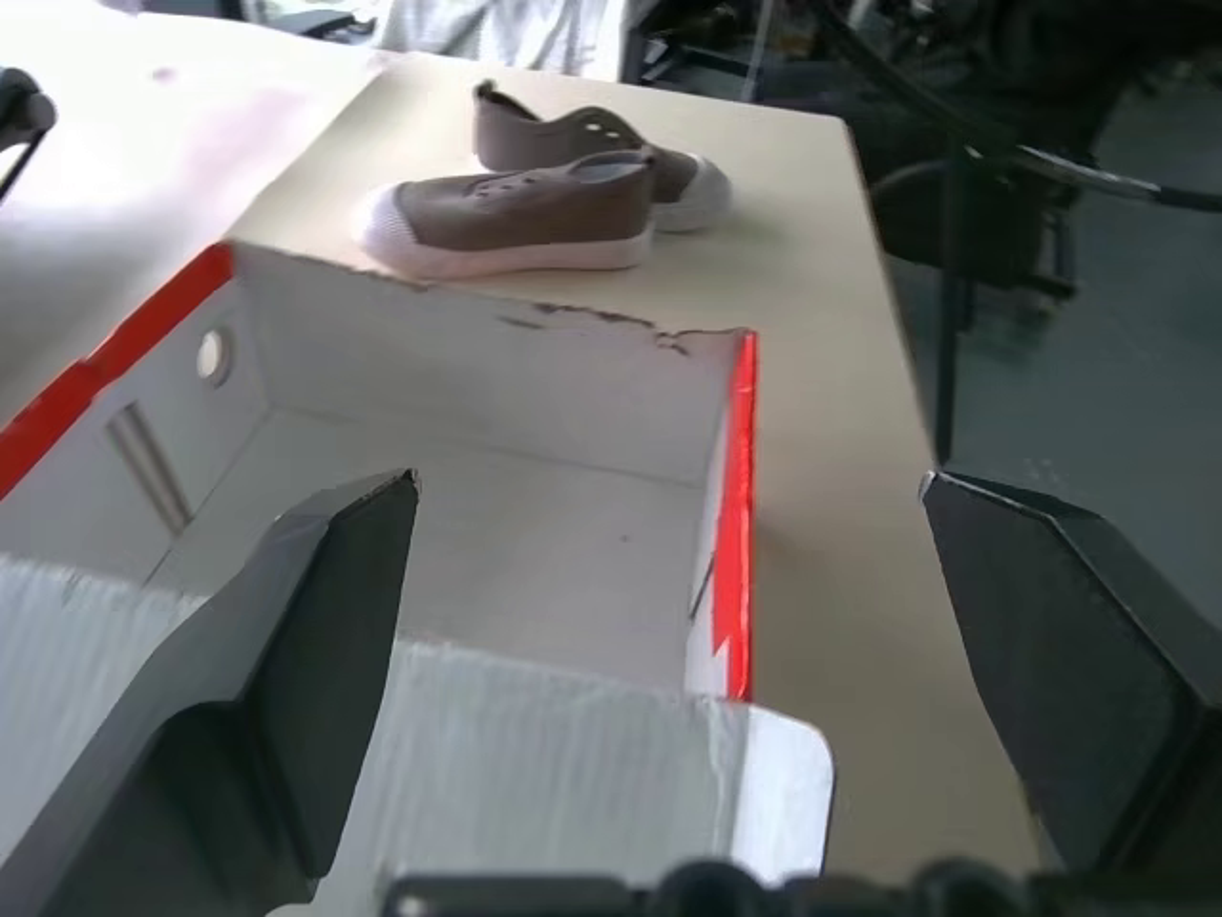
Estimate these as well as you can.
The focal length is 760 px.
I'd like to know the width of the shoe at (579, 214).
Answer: About 5.0 cm
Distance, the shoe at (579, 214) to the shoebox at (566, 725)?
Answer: About 29.3 cm
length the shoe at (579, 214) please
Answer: About 15.8 cm
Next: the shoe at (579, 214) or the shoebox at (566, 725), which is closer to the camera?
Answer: The shoebox
